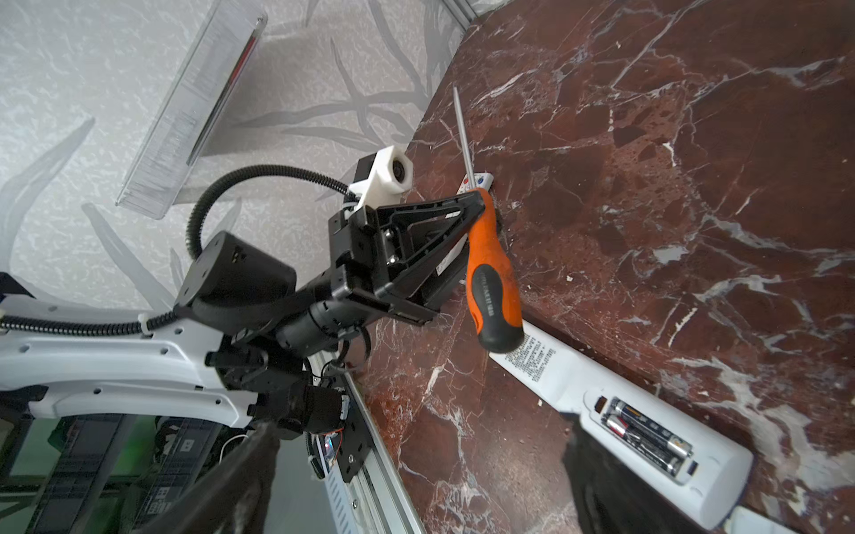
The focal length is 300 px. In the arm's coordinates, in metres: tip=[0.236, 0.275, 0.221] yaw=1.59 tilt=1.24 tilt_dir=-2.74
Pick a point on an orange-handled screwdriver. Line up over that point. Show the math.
Orange-handled screwdriver: pixel (491, 281)
Going straight down, the gripper lands at: (633, 467)
Error right in the picture ≈ 0.002 m
Error up in the picture ≈ 0.081 m
Picture right, in the arm's axes = (cos(yaw), sin(yaw)) = (cos(1.59), sin(1.59)) = (-0.019, 1.000)
Picture up, in the arm's axes = (-sin(yaw), cos(yaw)) = (-1.000, -0.019)
Move = error right * picture right + error up * picture up = 0.002 * (-0.019, 1.000) + 0.081 * (-1.000, -0.019) = (-0.081, 0.000) m
Goal = tip + move = (0.236, 0.275) + (-0.081, 0.000) = (0.155, 0.275) m
Length of the move = sqrt((-0.081)^2 + 0.000^2) = 0.081 m
Already lined up (within 0.02 m)? 0.081 >= 0.02, so no
